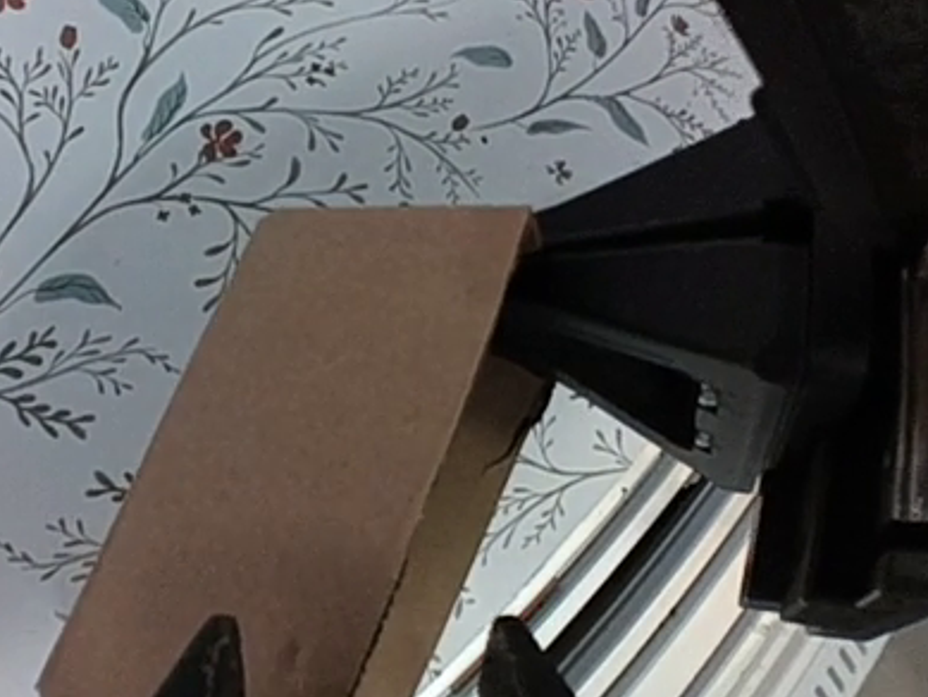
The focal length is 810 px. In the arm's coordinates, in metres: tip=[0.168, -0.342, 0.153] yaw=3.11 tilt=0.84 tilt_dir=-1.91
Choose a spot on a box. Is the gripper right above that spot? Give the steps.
Box: at (299, 440)
Spot straight below the gripper: (361, 655)
Gap right in the image ≈ -0.004 m
Gap up in the image ≈ 0.030 m
Image right, in the arm's axes = (cos(yaw), sin(yaw)) = (cos(3.11), sin(3.11)) = (-1.000, 0.032)
Image up, in the arm's axes = (-sin(yaw), cos(yaw)) = (-0.032, -1.000)
Move = gap right * image right + gap up * image up = -0.004 * (-1.000, 0.032) + 0.030 * (-0.032, -1.000) = (0.003, -0.030) m
New position = tip + move = (0.168, -0.342) + (0.003, -0.030) = (0.171, -0.372) m
Length of the move = sqrt(0.003^2 + (-0.030)^2) = 0.030 m
Lined up (within 0.02 m)? 0.030 >= 0.02, so no
